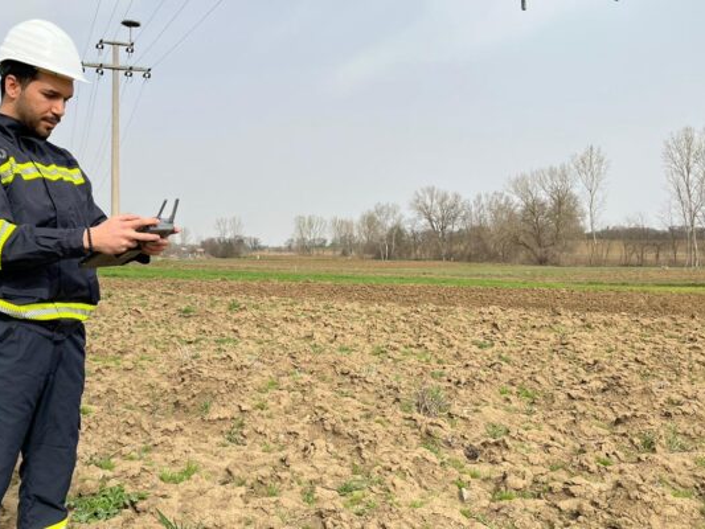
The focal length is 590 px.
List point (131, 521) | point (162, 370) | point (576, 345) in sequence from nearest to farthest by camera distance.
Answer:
point (131, 521), point (162, 370), point (576, 345)

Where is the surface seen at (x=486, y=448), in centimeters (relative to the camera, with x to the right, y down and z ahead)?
(98, 137, 452)

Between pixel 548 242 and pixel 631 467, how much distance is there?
255 feet

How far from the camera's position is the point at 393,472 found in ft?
13.0

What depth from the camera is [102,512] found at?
3.20 metres

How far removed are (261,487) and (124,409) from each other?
2.18 meters

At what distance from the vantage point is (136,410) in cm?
530

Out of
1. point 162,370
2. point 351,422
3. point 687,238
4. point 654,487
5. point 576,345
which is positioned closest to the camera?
point 654,487

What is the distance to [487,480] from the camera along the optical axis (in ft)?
13.3

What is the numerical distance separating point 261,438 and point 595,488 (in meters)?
2.35

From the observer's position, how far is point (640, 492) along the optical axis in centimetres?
371

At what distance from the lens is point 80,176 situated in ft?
7.63

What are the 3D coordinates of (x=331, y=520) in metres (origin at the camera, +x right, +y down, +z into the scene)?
(-0.12, 1.37, 3.19)

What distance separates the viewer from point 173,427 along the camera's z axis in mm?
4736

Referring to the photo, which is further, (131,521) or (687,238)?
(687,238)

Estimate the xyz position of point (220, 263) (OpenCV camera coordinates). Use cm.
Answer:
(-1245, -5, 5486)

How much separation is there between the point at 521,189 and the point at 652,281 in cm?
5265

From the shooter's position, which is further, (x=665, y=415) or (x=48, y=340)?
(x=665, y=415)

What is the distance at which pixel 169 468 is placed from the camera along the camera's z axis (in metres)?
3.89

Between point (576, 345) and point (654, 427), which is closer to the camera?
point (654, 427)

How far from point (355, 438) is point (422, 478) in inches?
30.0

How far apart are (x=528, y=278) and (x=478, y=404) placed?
93.8ft

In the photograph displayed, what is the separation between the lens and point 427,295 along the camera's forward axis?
1831 cm
